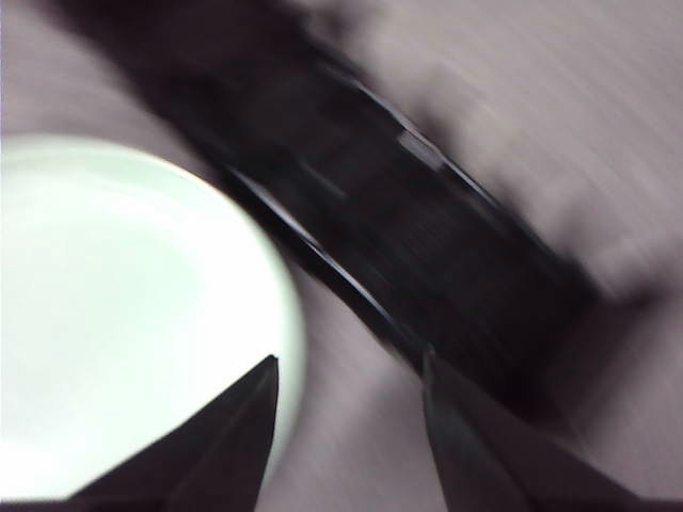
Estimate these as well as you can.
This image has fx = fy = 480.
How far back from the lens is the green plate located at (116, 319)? 23.8 centimetres.
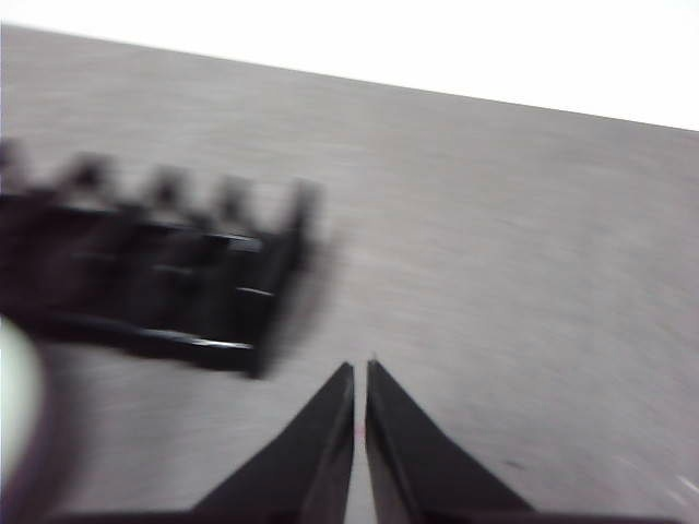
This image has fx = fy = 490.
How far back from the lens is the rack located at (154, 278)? 34.4 centimetres.
